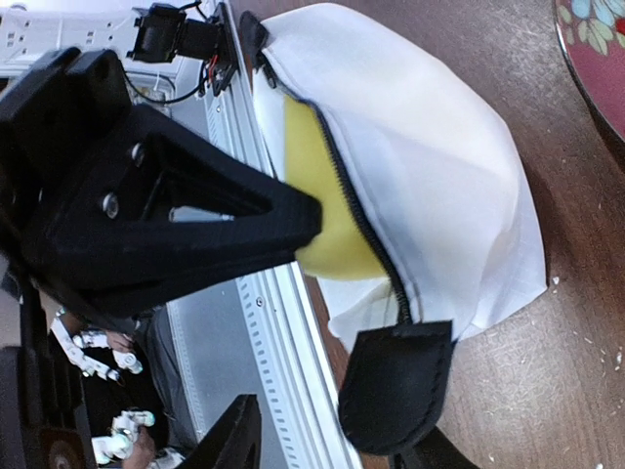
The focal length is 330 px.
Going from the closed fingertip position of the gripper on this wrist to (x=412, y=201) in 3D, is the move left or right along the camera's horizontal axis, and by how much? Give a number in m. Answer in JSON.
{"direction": "right", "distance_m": 0.022}

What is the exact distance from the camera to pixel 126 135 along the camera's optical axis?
3.61 inches

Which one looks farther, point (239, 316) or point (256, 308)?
point (239, 316)

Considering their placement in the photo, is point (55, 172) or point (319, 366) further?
point (319, 366)

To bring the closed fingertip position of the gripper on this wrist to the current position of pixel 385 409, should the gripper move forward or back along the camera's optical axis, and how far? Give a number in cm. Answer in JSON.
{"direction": "back", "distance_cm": 2.4}

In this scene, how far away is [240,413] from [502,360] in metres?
0.135

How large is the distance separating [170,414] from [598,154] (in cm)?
105.1

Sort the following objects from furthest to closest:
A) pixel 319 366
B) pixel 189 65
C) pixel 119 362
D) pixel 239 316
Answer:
pixel 119 362 → pixel 189 65 → pixel 239 316 → pixel 319 366

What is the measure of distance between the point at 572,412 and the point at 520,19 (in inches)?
7.87

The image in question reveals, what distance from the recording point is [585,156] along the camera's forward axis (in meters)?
0.111

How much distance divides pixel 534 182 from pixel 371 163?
10.2 centimetres

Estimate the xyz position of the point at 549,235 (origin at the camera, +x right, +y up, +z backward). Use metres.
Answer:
(0.107, -0.002, -0.127)

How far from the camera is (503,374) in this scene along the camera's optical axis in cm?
14.3

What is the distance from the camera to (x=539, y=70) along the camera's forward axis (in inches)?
4.88

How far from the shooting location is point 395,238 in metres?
0.081

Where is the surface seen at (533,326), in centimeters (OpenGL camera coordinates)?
(10.4, -4.6, -13.2)

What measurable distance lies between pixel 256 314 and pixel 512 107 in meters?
0.306

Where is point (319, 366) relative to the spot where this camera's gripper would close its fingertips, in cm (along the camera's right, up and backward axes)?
(0.1, -6.0, -17.4)

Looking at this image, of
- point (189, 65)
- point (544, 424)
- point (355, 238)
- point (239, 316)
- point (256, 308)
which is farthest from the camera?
point (189, 65)

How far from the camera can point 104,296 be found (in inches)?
3.52

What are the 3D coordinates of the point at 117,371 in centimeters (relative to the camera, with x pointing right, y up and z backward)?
(-56.9, -39.8, -77.0)

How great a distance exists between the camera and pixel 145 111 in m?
0.099

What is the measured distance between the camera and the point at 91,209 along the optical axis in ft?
0.245

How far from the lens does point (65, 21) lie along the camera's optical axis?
0.262m

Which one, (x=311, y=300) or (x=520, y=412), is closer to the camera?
(x=520, y=412)

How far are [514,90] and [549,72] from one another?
0.021 m

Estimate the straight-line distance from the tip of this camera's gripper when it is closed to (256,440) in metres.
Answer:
0.026
